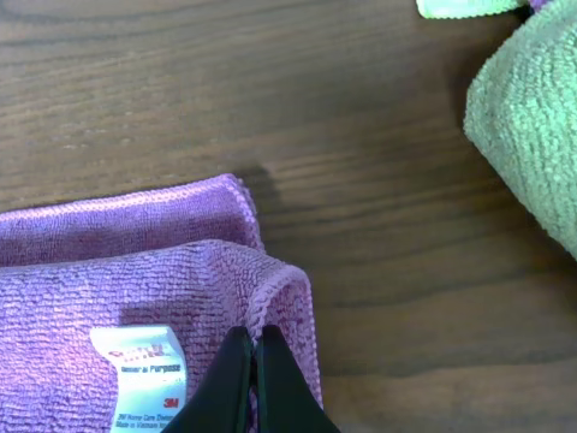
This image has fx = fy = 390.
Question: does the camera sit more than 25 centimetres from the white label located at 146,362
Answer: Nope

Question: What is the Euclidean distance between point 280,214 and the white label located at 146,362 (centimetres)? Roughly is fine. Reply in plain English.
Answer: roughly 8 centimetres

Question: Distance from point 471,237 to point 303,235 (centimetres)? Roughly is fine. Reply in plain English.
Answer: I get 7 centimetres.

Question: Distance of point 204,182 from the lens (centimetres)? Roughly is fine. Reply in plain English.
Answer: Somewhere near 16 centimetres.

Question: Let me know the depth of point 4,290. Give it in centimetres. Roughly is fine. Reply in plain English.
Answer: It's 12 centimetres away.

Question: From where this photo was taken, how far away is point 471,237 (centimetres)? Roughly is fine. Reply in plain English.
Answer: About 16 centimetres.

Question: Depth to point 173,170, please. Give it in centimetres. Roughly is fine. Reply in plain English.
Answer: Approximately 17 centimetres.

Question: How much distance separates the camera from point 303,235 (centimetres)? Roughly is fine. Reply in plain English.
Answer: I'd say 16 centimetres.

